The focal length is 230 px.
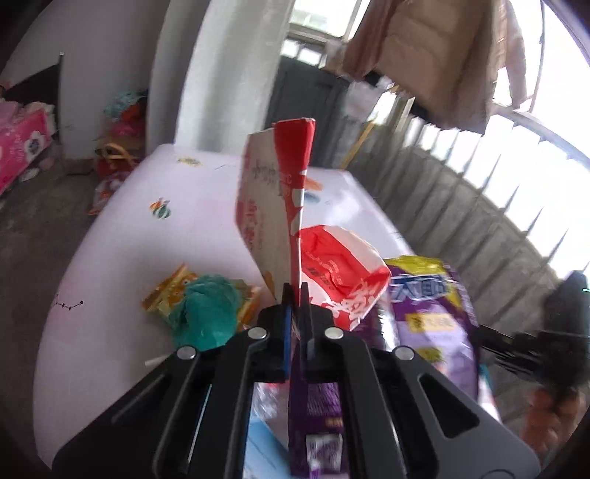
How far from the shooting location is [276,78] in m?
0.740

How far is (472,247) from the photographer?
2.915ft

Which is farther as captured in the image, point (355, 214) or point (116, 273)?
point (355, 214)

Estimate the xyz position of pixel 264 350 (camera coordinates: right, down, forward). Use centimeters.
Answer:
(-1.2, 4.1, 7.5)

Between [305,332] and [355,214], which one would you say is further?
[355,214]

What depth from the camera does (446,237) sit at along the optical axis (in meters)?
1.060

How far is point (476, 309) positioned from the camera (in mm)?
818

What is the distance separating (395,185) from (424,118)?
0.709 metres

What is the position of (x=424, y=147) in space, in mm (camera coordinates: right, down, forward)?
(822, -572, 1227)

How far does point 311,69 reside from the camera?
2.435ft

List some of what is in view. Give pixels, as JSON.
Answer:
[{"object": "red-and-white paper bag", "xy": [274, 195]}]

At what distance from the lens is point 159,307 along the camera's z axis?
0.198 m

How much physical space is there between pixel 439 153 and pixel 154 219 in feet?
4.619

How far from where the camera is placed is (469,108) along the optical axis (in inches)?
20.94

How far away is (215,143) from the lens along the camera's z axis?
2.470 feet

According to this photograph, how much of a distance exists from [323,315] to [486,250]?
1132mm

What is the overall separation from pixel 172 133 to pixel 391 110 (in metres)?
1.569

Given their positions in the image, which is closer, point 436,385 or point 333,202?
point 436,385
